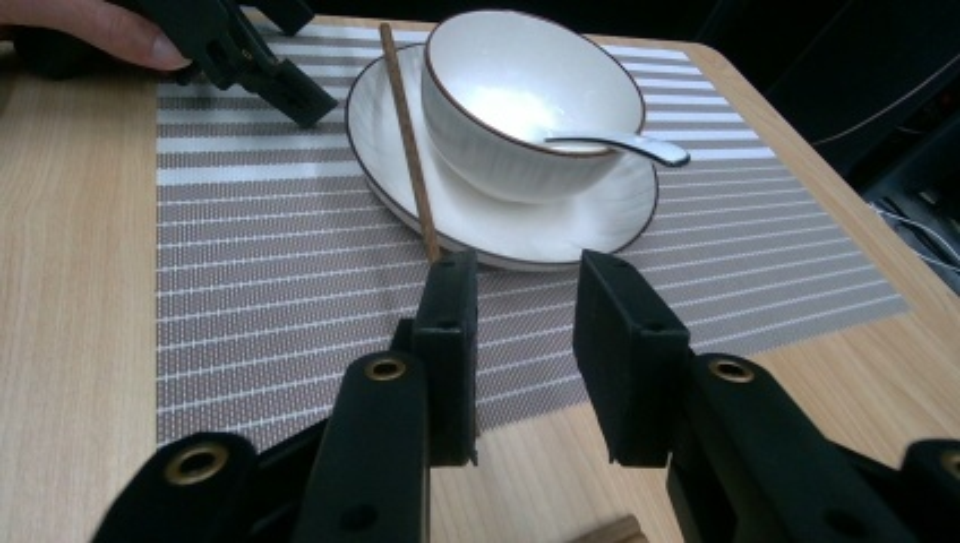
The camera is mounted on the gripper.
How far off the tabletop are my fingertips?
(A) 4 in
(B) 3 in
(A)
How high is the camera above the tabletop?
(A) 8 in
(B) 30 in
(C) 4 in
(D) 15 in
(A)
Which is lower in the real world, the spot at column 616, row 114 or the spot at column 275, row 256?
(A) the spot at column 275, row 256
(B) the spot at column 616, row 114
(A)
